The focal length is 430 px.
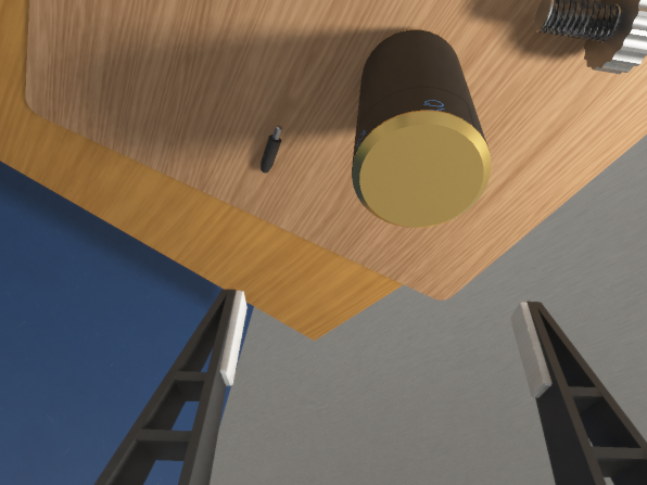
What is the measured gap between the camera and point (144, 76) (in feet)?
1.039

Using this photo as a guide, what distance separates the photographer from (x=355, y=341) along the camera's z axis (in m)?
1.726

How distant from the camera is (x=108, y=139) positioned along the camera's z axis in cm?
35.6

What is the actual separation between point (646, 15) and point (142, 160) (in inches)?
13.73

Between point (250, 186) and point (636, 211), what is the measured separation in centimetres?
123.5

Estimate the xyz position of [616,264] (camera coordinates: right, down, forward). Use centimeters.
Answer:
(90.2, 6.7, 131.9)

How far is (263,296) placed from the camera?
0.472 meters

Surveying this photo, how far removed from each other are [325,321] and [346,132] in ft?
0.775

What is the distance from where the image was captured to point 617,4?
234 mm

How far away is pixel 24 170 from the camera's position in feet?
1.279

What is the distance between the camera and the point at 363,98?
9.60 inches

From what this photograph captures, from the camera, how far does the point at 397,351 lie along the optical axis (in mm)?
1741

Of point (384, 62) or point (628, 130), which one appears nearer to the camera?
point (384, 62)

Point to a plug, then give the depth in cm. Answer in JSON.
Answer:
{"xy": [270, 150], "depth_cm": 33.4}

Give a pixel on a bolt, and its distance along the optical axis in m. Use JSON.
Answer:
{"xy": [608, 25], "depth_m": 0.234}

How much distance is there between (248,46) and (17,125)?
0.689 feet

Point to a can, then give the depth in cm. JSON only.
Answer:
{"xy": [417, 133], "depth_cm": 19.1}

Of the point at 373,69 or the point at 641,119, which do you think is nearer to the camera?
the point at 373,69

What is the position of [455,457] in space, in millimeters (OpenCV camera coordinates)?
(724, 1179, 2350)
